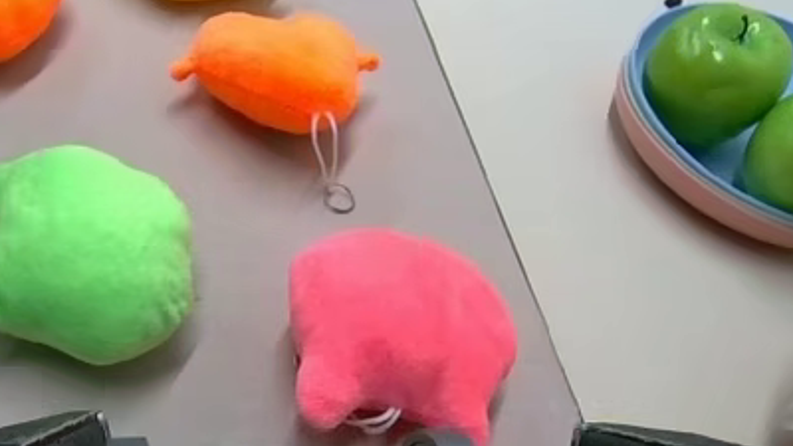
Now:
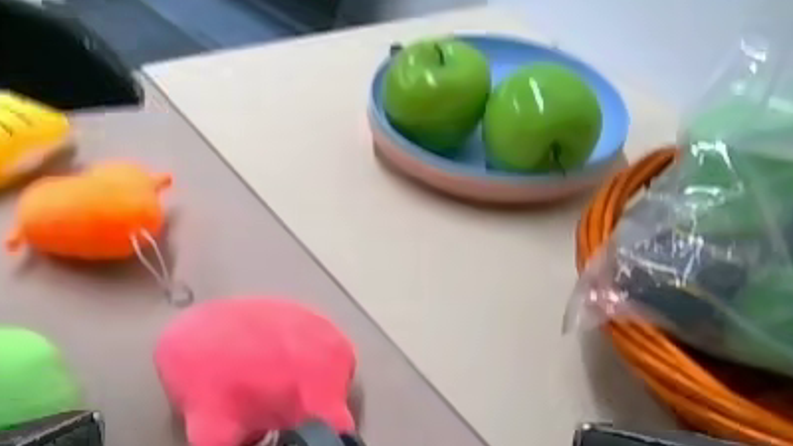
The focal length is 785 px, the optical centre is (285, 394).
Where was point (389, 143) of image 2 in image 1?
[633, 113]
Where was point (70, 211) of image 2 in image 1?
[256, 59]
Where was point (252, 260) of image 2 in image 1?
[432, 191]
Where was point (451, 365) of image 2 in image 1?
[611, 401]
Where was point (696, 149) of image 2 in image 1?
out of view
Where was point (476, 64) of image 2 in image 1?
[780, 57]
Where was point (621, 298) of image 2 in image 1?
out of view
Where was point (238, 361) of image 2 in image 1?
[387, 314]
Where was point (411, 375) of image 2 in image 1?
[563, 396]
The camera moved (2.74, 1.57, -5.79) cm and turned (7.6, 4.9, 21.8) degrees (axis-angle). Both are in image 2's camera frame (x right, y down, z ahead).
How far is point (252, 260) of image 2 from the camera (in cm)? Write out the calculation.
Match in image 1: (432, 191)
Lens distortion: small
Without the rotation = (432, 191) rotated by (-7.6, -4.9, -21.8) degrees = (299, 272)
Shift in x = 299 - 252 = 47 px
Pixels from centre = 299 - 285 = 14 px
Depth = (focal length * move right - pixels from centre * move ahead) / shift = (785 * 2.74 - 14 * (-5.79)) / 47 = (2150.9 - (-81.06)) / 47 = 2231.96 / 47 = 47.5 cm
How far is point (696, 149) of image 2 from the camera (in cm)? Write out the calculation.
Match in image 1: out of view, so can't triangulate
Depth by eye ~ 35.8 cm
